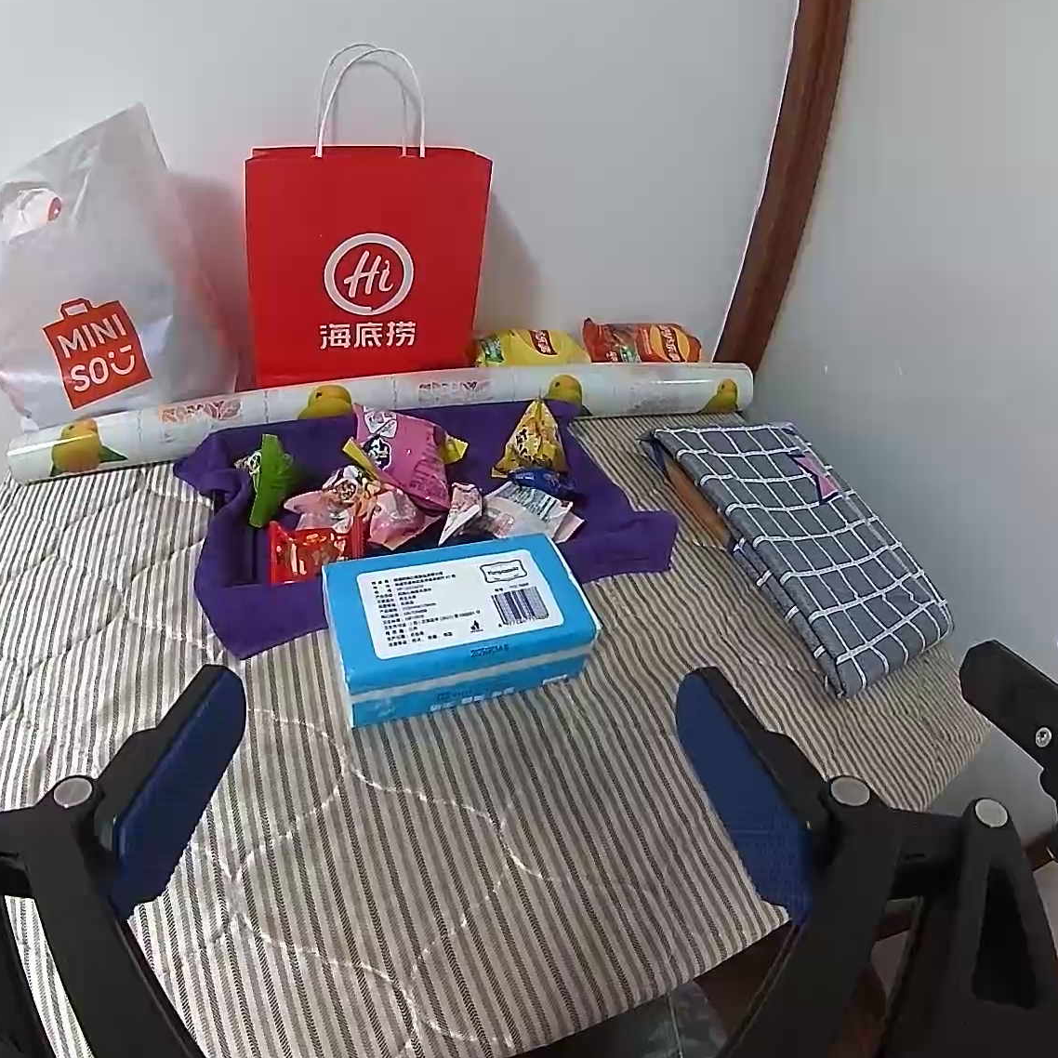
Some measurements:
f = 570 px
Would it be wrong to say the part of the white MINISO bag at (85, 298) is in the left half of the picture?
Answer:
no
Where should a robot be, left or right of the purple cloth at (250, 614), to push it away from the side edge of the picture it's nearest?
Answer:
left
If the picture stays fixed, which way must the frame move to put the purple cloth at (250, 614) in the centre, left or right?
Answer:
left
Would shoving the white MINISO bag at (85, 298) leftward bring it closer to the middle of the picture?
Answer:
no
